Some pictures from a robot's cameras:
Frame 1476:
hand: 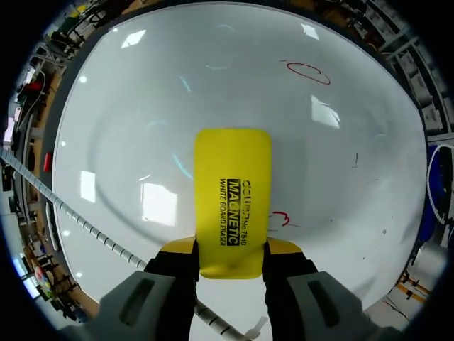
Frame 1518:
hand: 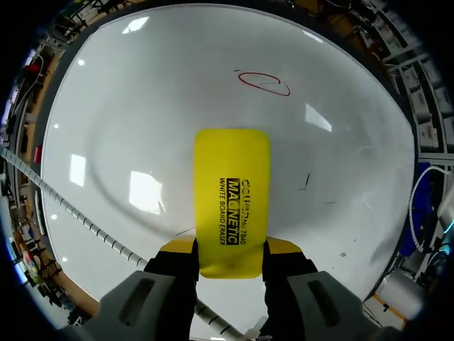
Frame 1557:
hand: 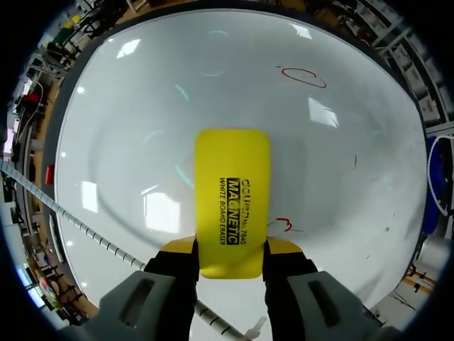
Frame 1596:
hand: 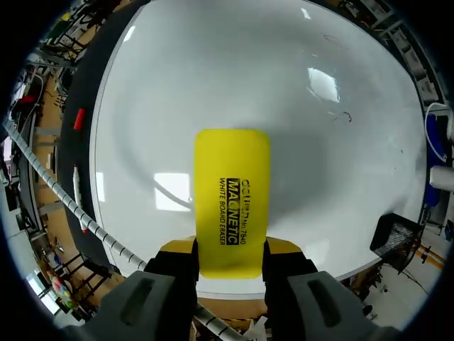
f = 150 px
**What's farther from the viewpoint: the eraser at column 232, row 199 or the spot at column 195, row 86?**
The spot at column 195, row 86.

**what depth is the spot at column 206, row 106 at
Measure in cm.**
14.6 centimetres from the camera.

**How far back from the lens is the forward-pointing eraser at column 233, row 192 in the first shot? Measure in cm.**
Maybe 8.5 centimetres.

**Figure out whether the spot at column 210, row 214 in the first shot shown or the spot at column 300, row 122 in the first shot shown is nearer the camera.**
The spot at column 210, row 214 in the first shot shown.

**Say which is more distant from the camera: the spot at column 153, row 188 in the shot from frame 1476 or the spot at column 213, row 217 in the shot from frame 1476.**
The spot at column 153, row 188 in the shot from frame 1476 is more distant.

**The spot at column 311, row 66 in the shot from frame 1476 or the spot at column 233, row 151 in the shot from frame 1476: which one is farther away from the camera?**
the spot at column 311, row 66 in the shot from frame 1476

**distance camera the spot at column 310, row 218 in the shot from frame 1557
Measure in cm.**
That's 12.0 centimetres.

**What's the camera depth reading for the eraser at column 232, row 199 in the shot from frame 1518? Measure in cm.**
It's about 8.7 centimetres away.

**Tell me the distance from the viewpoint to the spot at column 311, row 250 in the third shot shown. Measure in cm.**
Maybe 11.9 centimetres.

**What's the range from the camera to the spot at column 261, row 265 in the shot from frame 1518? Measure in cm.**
8.8 centimetres or so.

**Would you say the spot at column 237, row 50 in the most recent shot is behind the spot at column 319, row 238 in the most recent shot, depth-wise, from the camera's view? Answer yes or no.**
no

